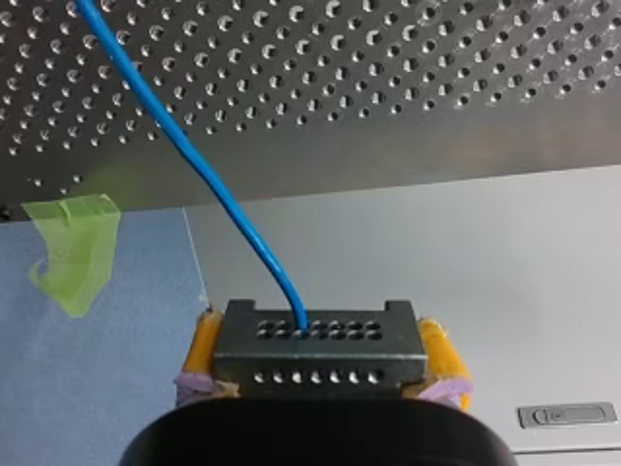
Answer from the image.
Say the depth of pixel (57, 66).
354mm, roughly.
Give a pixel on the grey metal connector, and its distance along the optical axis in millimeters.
(313, 348), 112mm
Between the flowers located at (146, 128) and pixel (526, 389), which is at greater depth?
This photo doesn't show any flowers.
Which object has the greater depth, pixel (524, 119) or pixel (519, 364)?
The more distant is pixel (519, 364).
